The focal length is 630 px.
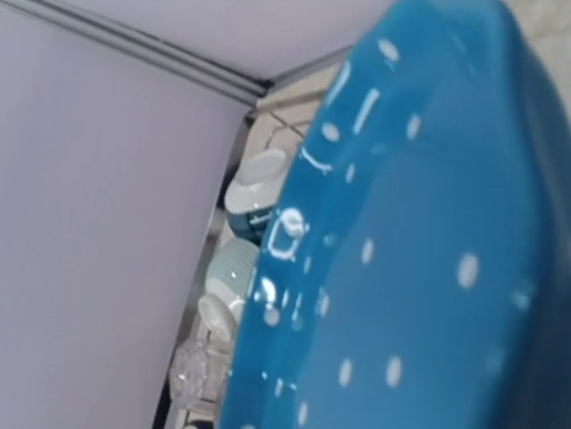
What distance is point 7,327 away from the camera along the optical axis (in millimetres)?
783

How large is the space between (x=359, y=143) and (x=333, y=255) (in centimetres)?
4.3

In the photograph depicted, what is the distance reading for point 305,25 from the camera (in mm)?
764

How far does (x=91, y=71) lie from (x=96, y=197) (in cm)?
18.1

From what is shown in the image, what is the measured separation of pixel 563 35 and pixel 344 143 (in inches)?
12.84

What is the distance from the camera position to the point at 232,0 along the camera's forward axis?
2.455ft

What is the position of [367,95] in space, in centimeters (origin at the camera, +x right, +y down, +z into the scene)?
(2.6, -3.8, 19.7)

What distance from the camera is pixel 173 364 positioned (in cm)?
59.3

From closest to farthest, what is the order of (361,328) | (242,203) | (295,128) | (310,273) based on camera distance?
(361,328)
(310,273)
(242,203)
(295,128)

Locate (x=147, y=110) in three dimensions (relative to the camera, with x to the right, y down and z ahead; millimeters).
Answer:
(-203, -154, 912)

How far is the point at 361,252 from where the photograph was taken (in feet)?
0.670

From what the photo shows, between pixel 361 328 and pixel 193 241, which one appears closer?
pixel 361 328

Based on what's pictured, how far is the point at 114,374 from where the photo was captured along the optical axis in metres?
0.849

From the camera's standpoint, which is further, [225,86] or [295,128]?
[225,86]

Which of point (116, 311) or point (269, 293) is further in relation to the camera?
point (116, 311)

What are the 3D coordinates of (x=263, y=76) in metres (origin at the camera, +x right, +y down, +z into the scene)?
(-0.034, -0.212, 0.955)

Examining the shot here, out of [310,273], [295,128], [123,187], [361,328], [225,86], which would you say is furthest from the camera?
[225,86]

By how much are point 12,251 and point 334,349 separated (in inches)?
27.69

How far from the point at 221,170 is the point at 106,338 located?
0.321m

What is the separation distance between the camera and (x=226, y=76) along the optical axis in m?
0.952

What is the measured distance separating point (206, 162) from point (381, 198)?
2.537ft

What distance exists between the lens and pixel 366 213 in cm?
20.6

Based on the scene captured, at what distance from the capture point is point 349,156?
0.215 metres
